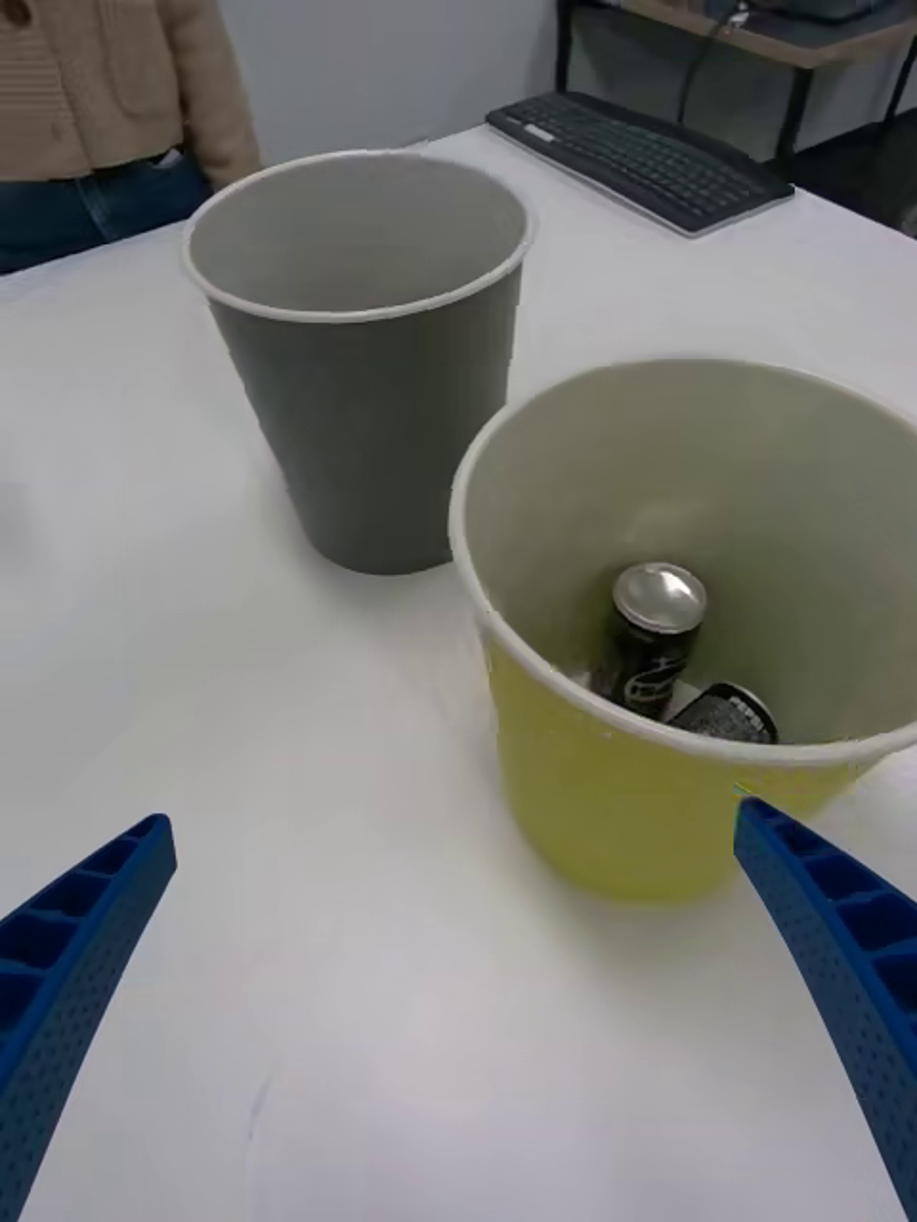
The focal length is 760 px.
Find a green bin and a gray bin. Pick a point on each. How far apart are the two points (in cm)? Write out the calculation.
Green bin: at (633, 820), depth ~ 29.9 cm
Gray bin: at (373, 382), depth ~ 41.1 cm
Difference across the image ~ 23.9 cm
Depth difference = 41.1 - 29.9 = 11.2 cm
Distance = sqrt(difference across the image**2 + depth difference**2) = sqrt(23.9**2 + 11.2**2) = 26.4 cm
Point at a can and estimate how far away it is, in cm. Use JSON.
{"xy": [723, 715], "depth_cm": 42.4}
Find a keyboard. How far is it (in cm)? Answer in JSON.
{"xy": [640, 159], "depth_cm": 93.9}
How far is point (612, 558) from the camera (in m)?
0.421
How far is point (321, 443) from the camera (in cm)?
45.6
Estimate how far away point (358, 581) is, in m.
0.562
